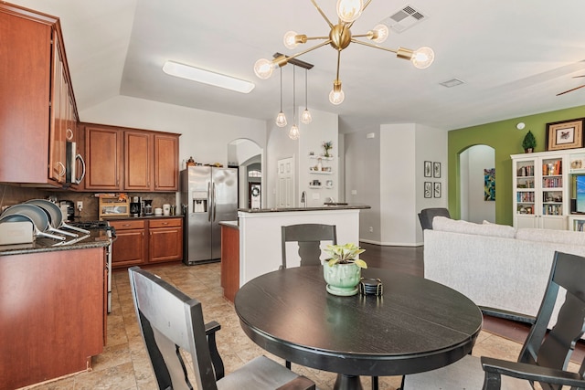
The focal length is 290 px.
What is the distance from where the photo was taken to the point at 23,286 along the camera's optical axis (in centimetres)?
184

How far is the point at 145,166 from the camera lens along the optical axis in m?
5.01

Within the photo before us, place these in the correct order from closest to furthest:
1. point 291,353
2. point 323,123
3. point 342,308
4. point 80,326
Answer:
point 291,353, point 342,308, point 80,326, point 323,123

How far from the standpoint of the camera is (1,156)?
1760 millimetres

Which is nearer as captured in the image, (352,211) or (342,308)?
(342,308)

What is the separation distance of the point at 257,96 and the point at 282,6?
7.97ft

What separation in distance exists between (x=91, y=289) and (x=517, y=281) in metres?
3.65

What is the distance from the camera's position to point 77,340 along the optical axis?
2016mm

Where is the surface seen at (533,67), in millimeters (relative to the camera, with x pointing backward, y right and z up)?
(-3957, 3311, 1759)

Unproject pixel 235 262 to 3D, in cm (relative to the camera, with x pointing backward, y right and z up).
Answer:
(-330, -66, -78)

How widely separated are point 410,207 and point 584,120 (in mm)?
3534

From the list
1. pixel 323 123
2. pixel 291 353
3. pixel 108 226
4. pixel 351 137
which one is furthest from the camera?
pixel 351 137

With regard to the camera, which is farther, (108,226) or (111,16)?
(108,226)

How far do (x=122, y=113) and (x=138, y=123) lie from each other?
0.92ft

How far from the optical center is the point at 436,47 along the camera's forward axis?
3418 millimetres

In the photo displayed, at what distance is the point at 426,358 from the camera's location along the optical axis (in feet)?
2.98

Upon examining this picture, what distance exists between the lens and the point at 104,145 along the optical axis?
4676 mm

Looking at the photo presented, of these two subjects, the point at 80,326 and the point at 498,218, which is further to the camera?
the point at 498,218

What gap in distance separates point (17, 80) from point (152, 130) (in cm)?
354

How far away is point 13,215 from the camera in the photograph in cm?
203

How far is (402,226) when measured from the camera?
6984 millimetres

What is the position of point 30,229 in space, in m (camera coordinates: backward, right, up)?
(-2.01, -1.83, -0.24)

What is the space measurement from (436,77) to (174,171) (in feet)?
15.2
